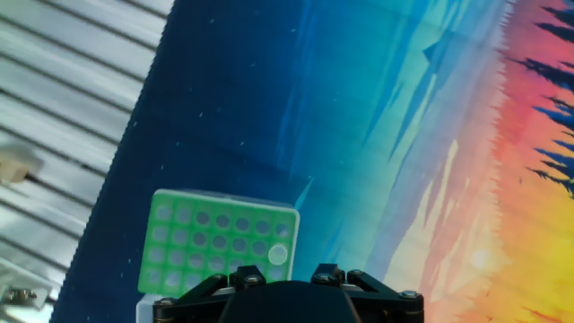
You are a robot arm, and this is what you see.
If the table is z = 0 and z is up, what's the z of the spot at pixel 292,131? 0.0cm
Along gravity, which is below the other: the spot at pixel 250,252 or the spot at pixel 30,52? The spot at pixel 30,52
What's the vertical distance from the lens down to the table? 47.6cm
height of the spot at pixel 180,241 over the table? 13.2cm
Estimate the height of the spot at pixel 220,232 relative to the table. 13.2cm
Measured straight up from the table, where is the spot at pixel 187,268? 13.1cm
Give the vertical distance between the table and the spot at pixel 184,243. 13.2cm
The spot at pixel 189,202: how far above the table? 13.2cm
